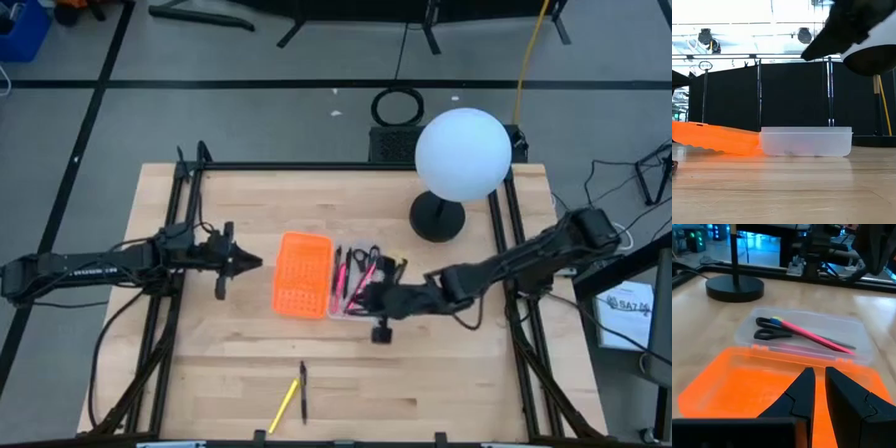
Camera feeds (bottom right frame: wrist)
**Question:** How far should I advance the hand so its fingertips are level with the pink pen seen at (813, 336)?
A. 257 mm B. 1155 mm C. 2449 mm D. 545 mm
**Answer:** A.

